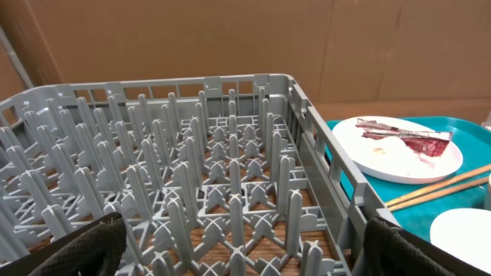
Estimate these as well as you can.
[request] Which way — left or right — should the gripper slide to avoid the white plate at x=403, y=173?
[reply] Left.
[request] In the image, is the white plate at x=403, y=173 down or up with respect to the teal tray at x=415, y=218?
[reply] Up.
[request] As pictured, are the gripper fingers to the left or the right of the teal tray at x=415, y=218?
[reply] Left.
